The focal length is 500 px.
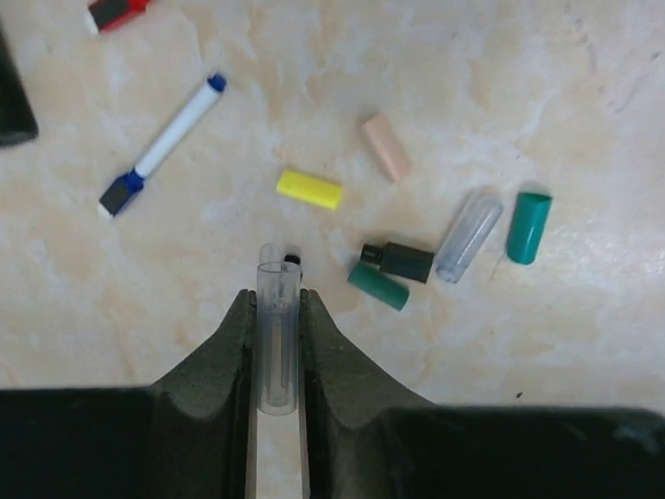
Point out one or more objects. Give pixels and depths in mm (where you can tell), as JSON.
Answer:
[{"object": "clear cap", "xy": [278, 360]}, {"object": "loose caps", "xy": [399, 259], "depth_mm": 239}]

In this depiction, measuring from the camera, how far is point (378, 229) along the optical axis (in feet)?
0.810

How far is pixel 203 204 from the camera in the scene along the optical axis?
266 millimetres

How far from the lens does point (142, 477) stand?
0.103 ft

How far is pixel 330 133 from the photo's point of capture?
232 millimetres

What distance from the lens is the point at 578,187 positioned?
217mm

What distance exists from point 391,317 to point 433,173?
8.0cm

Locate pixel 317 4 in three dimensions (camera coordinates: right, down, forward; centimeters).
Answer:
(-0.7, -10.5, 21.0)

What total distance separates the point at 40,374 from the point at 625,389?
387mm

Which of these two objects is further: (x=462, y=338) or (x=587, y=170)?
(x=462, y=338)

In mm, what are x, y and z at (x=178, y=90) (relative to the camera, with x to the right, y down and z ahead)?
(-78, -80, 241)

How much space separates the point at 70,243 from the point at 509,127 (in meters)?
0.262

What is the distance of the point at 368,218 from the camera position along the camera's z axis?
24.5 centimetres

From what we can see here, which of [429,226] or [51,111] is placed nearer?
[429,226]

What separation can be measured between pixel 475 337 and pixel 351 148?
11.4 centimetres

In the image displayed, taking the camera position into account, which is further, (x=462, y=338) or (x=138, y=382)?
(x=138, y=382)

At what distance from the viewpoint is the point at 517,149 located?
0.216 m

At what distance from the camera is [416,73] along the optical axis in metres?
0.213
